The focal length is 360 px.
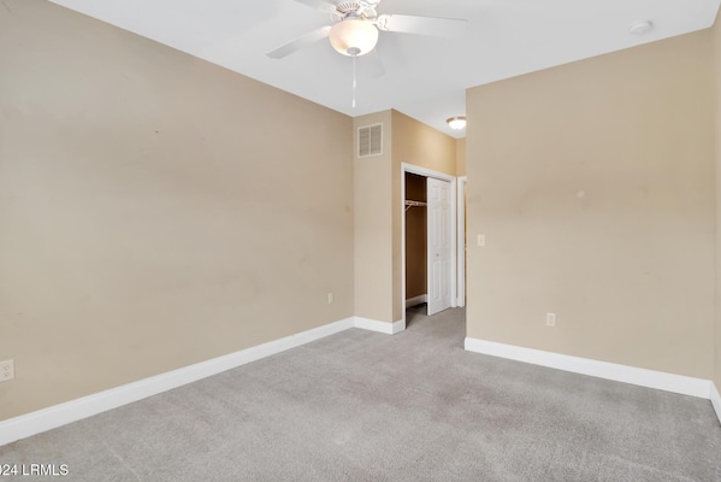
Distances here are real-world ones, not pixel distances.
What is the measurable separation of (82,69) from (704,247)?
4.68 m

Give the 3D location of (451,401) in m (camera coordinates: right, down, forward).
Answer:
(0.68, 1.20, 2.73)

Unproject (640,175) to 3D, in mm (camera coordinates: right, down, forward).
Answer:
(2278, -534, 2964)

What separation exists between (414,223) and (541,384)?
355cm

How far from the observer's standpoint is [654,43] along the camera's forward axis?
288cm

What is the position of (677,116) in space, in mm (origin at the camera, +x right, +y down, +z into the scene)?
(2448, -965, 2815)

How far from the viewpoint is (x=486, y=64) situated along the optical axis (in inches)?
128

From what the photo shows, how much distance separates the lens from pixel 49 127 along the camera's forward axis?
93.2 inches

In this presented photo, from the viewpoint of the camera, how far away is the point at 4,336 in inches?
87.0

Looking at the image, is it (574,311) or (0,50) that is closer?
(0,50)

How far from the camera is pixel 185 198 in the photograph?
10.1 feet

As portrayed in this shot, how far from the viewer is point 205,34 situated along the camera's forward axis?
2.76 metres

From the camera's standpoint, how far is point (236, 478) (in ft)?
6.26

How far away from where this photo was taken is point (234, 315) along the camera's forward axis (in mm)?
3454

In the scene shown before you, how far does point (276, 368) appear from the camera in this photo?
3419mm

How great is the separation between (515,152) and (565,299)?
1.46m

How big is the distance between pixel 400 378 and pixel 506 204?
77.6 inches

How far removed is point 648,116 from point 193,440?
4.07 m

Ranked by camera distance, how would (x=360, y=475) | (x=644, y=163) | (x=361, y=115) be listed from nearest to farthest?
(x=360, y=475) → (x=644, y=163) → (x=361, y=115)

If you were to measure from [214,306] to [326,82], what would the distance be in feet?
7.94

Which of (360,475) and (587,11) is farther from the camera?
(587,11)

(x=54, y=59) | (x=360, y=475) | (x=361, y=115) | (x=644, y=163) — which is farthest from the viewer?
(x=361, y=115)

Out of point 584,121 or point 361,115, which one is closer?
point 584,121
